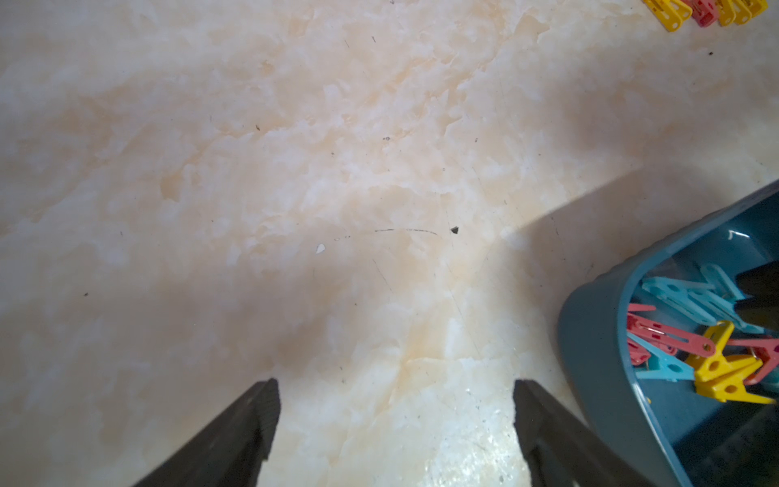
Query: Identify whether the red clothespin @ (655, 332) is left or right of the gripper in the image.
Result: right
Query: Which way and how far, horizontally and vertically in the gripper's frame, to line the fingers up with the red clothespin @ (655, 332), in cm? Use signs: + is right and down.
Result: (19.2, 5.6)
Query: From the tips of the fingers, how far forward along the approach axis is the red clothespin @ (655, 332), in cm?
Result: 8.4
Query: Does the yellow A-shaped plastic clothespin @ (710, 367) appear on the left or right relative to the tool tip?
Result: right
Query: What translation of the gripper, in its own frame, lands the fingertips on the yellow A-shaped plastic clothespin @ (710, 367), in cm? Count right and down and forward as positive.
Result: (23.3, 7.9, 7.5)
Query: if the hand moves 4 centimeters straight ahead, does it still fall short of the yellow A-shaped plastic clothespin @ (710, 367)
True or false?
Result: True
